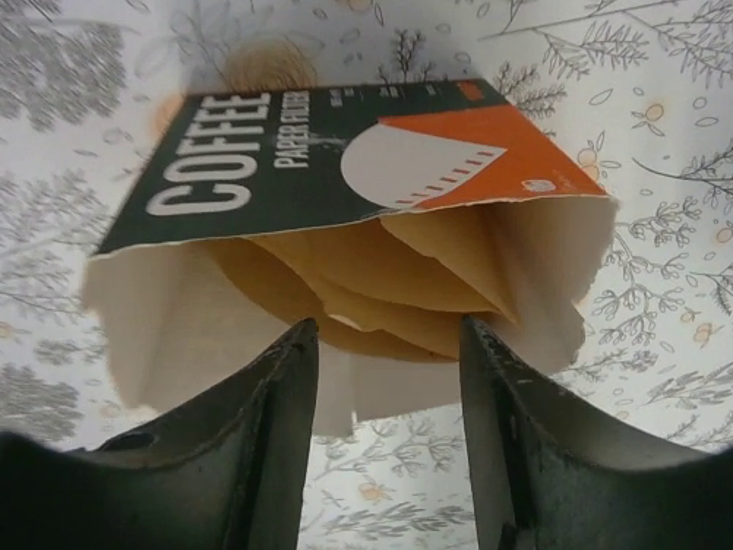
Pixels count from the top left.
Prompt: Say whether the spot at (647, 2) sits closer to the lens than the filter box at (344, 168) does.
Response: No.

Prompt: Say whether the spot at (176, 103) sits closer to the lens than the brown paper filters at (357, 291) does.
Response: No.

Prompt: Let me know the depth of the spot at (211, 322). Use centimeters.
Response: Approx. 19.0 cm.

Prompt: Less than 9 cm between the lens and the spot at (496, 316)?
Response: No.

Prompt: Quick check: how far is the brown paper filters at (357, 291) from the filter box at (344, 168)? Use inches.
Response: Approx. 1.5 in.

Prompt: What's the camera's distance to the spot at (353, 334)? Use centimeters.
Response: Approx. 18.7 cm.

